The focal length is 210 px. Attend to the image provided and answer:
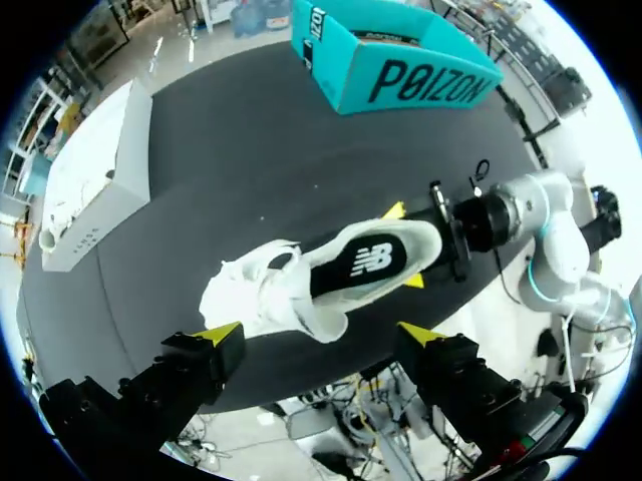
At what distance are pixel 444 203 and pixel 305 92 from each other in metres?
0.309

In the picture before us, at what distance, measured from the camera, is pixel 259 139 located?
30.0cm

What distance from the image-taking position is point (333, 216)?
300mm

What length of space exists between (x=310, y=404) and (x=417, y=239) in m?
1.016

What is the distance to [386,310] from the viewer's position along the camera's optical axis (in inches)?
11.66

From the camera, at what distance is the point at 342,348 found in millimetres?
285

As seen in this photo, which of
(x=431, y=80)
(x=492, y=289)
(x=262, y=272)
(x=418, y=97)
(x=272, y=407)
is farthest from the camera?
(x=272, y=407)

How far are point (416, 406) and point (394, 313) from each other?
0.826 metres

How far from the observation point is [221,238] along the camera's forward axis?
281 mm

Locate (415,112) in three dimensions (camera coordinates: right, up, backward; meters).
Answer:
(0.191, 0.271, -0.338)

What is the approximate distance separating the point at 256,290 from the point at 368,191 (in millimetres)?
213

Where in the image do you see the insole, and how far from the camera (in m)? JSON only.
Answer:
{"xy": [366, 263], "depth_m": 0.261}

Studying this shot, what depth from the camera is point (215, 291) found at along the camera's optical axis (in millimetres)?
223

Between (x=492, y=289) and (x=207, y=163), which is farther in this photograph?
(x=492, y=289)

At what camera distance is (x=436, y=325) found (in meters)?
0.305

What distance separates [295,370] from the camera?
275 mm

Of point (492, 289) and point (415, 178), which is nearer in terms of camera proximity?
point (415, 178)

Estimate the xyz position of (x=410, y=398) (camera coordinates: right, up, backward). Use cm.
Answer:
(39.6, -68.1, -70.3)
